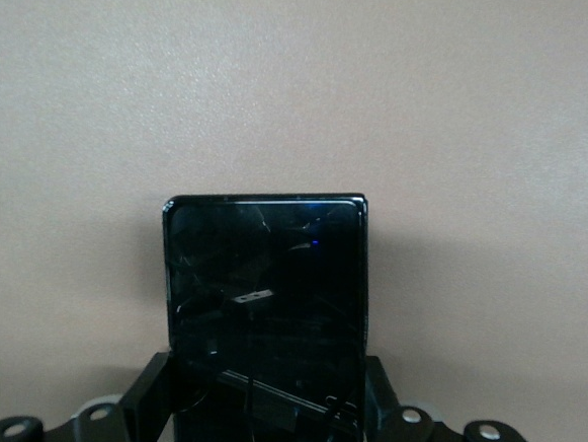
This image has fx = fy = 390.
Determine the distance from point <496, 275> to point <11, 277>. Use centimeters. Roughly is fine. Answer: 20 cm
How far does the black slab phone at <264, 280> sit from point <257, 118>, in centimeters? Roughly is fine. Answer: 6 cm
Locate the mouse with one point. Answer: No mouse in view
